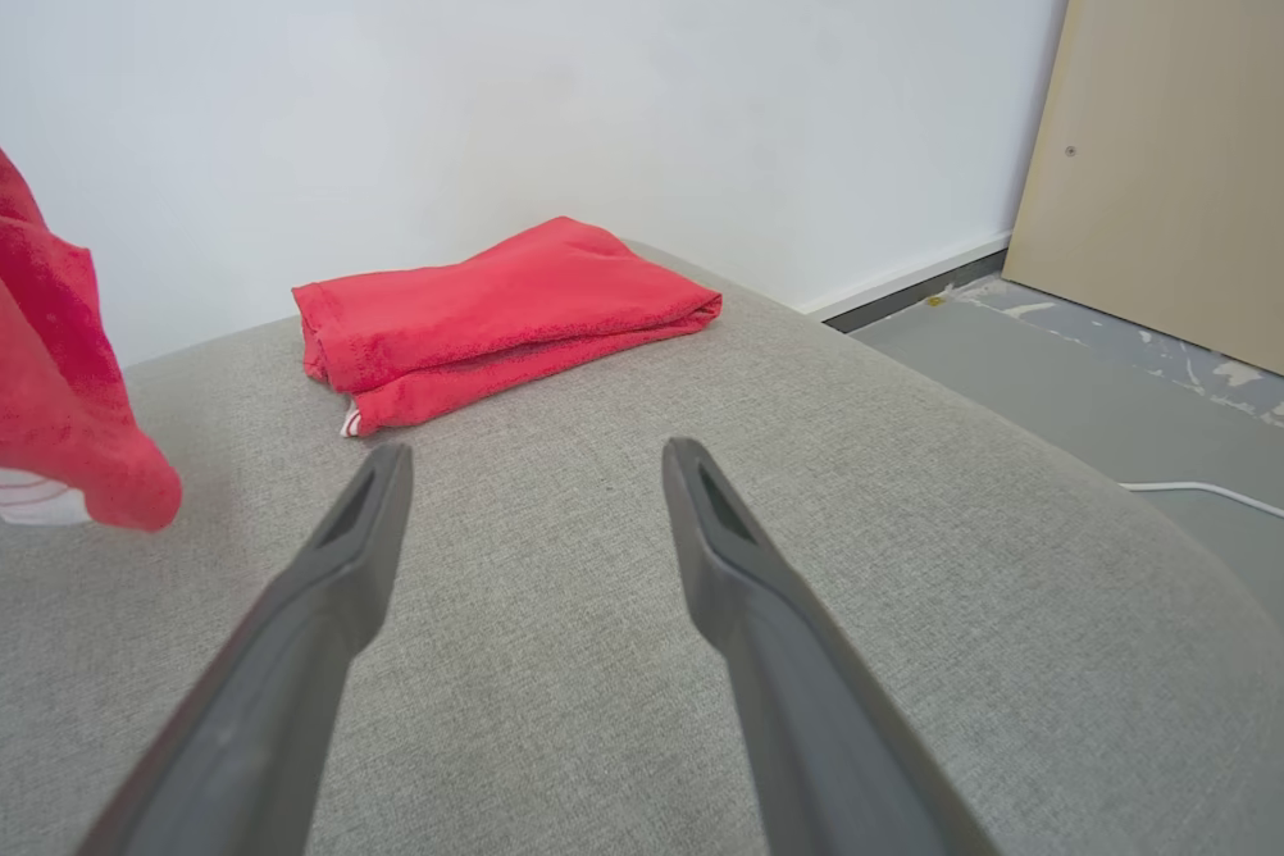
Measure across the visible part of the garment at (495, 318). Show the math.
Real size ≈ 21.6 cm
Endpoints: (306, 369), (672, 272)
Size in pixels = √((672 - 306)² + (369 - 272)²) = 379 px
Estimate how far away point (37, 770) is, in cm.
17.9
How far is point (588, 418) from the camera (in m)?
0.288
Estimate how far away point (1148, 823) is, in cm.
14.6
